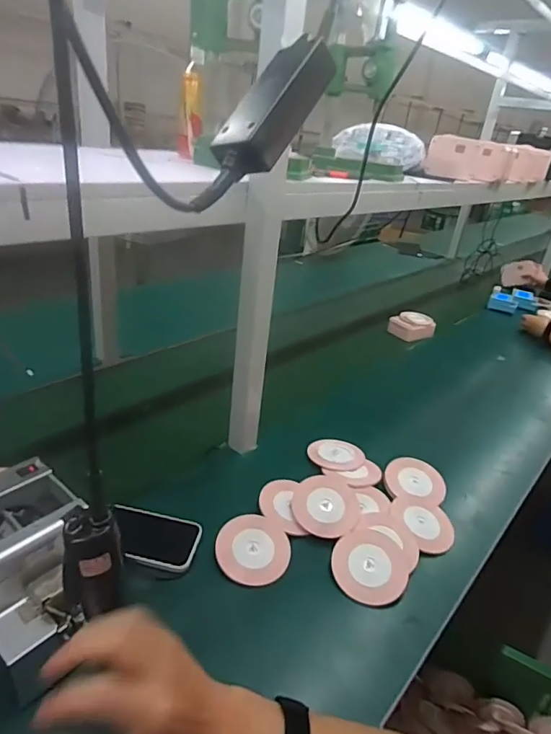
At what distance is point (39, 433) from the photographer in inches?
37.52

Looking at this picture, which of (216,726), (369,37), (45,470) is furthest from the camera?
(369,37)

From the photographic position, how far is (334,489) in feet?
2.353

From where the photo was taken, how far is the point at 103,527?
0.346 metres

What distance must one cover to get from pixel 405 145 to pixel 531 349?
0.769m

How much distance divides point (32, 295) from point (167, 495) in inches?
19.02

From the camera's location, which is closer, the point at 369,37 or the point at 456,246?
the point at 369,37

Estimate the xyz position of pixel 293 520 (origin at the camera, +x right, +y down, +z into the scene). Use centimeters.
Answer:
(2.6, 22.3, 67.8)

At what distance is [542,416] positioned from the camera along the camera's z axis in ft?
4.745

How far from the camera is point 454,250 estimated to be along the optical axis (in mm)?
2098

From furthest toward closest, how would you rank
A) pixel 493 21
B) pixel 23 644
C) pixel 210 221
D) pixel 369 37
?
1. pixel 493 21
2. pixel 369 37
3. pixel 210 221
4. pixel 23 644

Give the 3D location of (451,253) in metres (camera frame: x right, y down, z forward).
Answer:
(0.791, -0.511, 2.111)

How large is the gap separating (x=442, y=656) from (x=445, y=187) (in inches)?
40.46

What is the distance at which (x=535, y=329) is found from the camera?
4.569ft

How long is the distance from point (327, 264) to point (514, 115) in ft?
3.030

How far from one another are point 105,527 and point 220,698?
16.0 centimetres

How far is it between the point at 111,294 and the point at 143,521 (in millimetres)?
549

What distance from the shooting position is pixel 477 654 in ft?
3.140

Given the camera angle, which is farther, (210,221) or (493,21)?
(493,21)

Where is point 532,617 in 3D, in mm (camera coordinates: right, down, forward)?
(631, 615, 1150)

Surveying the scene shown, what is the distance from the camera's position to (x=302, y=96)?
35.8cm

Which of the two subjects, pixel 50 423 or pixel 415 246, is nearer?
pixel 50 423

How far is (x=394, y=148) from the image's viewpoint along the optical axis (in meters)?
1.094
